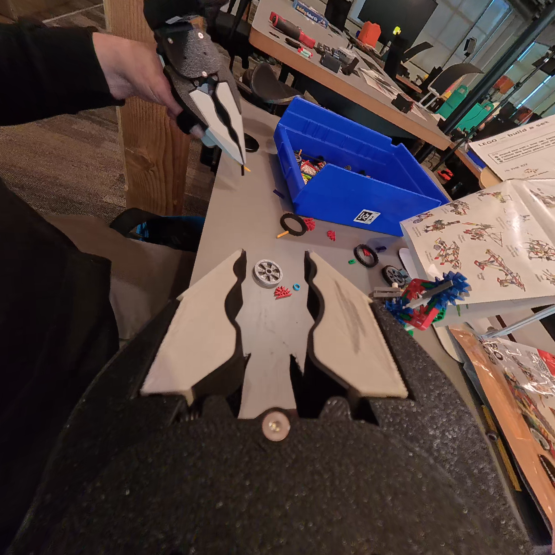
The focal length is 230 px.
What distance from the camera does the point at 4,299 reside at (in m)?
0.163

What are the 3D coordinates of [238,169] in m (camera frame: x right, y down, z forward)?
(-0.069, -0.190, 0.408)

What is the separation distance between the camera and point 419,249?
313mm

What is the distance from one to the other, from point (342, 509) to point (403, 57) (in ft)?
18.630

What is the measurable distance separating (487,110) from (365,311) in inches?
139.30

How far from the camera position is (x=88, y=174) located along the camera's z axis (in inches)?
47.68

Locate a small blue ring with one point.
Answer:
[296, 286]

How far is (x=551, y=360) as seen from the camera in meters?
0.449

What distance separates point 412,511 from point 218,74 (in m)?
0.424

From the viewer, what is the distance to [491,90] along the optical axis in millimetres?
4074

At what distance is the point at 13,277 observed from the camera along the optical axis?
17.3 centimetres

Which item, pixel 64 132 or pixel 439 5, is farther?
pixel 439 5

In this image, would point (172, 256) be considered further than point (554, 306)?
Yes

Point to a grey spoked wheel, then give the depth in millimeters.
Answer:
(267, 272), 296 millimeters

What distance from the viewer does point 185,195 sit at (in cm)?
135.7

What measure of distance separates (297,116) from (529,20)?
27.605 ft

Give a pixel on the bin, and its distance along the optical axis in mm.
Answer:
(360, 192), 366 mm

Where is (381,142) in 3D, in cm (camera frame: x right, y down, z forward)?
(23.2, -30.0, 51.7)

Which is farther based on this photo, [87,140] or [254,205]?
[87,140]

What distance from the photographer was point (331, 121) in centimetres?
46.4
